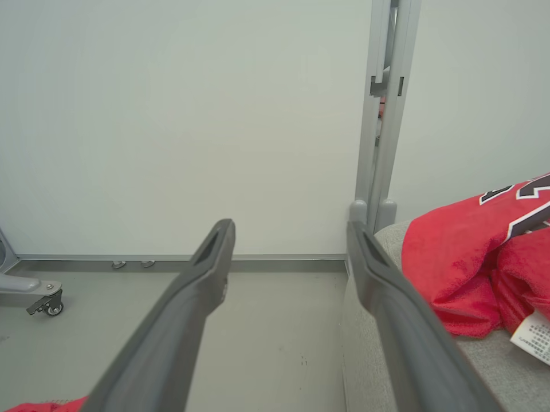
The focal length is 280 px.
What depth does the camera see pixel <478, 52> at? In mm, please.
489 millimeters
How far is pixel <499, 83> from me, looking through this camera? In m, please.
0.509 meters
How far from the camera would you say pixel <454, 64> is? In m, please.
0.502 meters
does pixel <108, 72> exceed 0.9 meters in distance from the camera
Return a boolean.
false
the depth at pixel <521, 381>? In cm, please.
17.7 centimeters
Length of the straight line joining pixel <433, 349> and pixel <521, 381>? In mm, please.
197 millimeters
